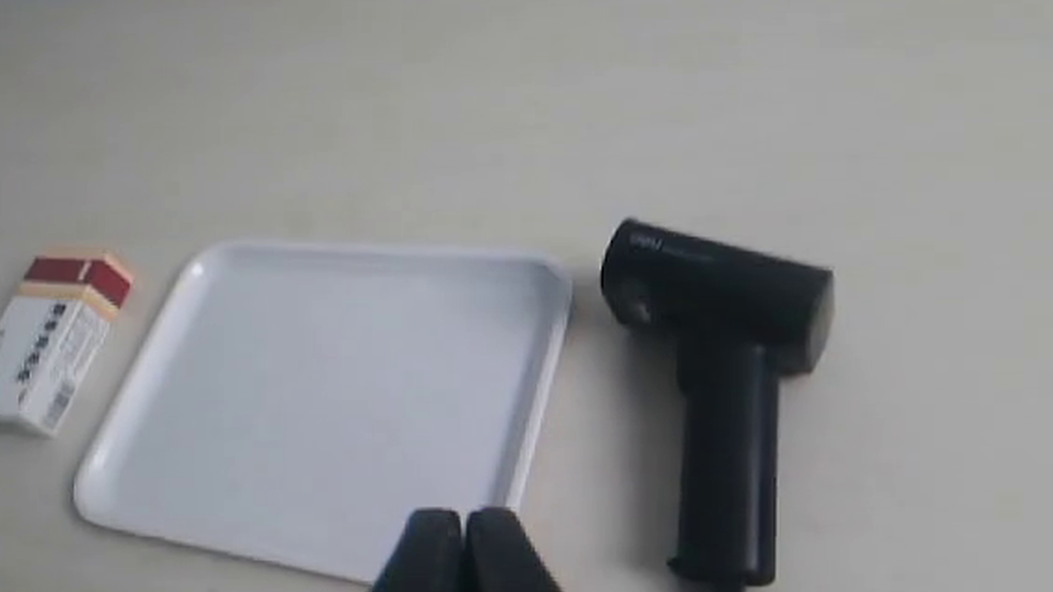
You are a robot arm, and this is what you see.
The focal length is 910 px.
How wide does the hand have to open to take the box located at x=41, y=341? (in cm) 6.3 cm.
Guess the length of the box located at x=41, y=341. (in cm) 11.5 cm.
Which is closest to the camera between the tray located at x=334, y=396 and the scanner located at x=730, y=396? The scanner.
